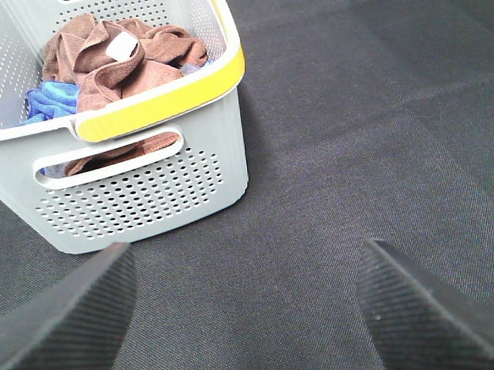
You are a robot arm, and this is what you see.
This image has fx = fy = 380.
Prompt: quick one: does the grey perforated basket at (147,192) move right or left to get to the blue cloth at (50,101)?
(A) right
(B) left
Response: B

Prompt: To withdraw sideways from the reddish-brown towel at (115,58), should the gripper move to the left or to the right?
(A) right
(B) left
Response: A

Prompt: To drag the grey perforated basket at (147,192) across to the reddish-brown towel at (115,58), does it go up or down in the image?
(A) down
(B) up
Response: B

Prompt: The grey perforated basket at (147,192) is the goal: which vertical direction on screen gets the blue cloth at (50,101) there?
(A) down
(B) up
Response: A

